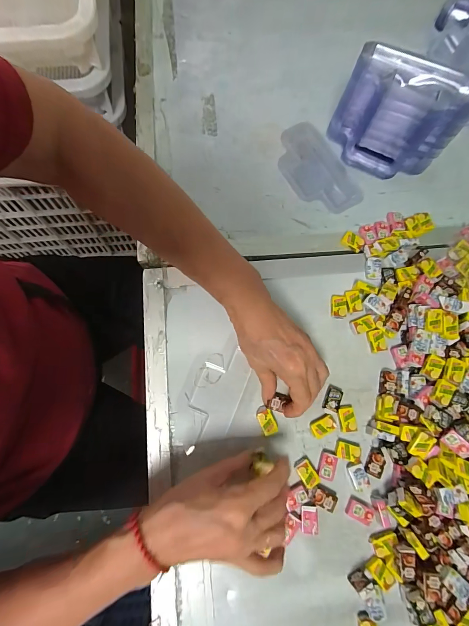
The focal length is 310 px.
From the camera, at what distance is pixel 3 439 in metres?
0.24

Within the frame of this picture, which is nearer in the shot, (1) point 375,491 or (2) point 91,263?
(1) point 375,491

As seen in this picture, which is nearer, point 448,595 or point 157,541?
point 157,541

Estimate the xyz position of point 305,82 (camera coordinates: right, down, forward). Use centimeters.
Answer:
(10.1, -33.2, 46.5)

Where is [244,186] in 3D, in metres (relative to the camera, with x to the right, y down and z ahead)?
(0.010, -0.164, 0.416)

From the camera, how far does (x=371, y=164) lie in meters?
0.42

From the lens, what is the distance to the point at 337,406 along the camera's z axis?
0.35 m

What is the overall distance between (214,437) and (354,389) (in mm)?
169

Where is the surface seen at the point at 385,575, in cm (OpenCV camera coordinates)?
(15.0, 26.5, 31.0)

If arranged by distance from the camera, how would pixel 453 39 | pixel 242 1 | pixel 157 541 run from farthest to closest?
1. pixel 242 1
2. pixel 453 39
3. pixel 157 541

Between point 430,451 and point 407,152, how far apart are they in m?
0.34

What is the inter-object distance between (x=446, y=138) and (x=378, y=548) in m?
0.46

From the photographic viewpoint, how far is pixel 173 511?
23.9cm

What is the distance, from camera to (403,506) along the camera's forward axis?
0.30 meters

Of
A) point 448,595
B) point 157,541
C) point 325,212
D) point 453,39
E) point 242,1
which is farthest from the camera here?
point 242,1

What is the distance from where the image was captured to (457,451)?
0.32 m

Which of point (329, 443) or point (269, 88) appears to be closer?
point (329, 443)

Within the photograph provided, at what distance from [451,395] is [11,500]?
0.49 metres

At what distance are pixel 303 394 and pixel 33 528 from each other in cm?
40.1

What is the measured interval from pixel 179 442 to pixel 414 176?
468 millimetres

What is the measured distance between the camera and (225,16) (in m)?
0.50

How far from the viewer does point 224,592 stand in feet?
0.99

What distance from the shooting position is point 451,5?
50.3 centimetres
